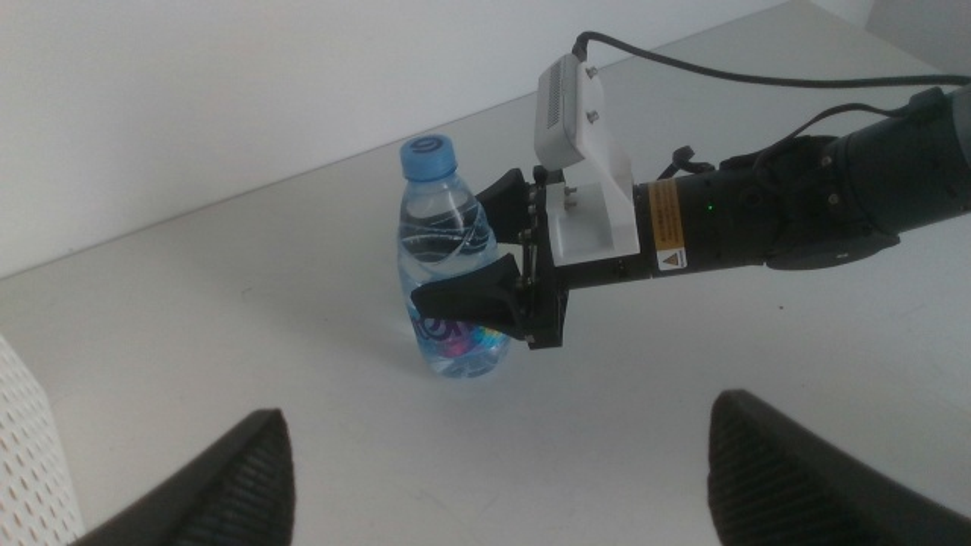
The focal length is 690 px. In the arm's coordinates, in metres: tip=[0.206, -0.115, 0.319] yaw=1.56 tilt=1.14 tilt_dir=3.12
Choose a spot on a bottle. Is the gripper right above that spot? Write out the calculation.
Bottle: pixel (446, 240)
Going straight down, the gripper lands: below the image
Offset right in the image ≈ -0.023 m
Offset up in the image ≈ 0.225 m
Image right, in the arm's axes = (cos(yaw), sin(yaw)) = (cos(1.56), sin(1.56)) = (0.011, 1.000)
Image up, in the arm's axes = (-sin(yaw), cos(yaw)) = (-1.000, 0.011)
Move = offset right × image right + offset up × image up = -0.023 × (0.011, 1.000) + 0.225 × (-1.000, 0.011) = (-0.225, -0.021) m
Target = tip + move = (0.206, -0.115) + (-0.225, -0.021) = (-0.019, -0.136) m
Distance to move = √((-0.225)² + (-0.021)²) = 0.226 m
Lined up (within 0.02 m)? 0.226 ≥ 0.02, so no
